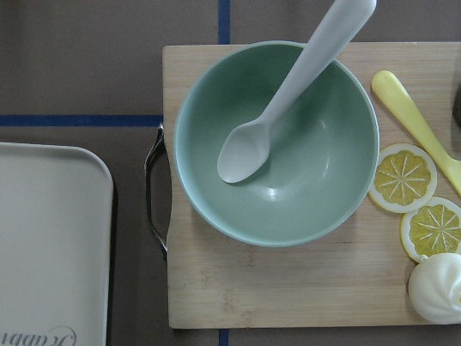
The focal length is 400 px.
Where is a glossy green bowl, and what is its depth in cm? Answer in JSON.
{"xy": [323, 173], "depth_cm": 30.1}
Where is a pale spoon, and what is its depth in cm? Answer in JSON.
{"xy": [298, 76], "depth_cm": 25.9}
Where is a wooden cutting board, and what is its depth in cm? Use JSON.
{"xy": [323, 291], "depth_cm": 33.8}
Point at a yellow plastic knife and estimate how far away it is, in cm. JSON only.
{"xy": [439, 163], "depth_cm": 33.2}
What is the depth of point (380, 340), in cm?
35.3
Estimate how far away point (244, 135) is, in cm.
29.3
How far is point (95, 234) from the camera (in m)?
0.349
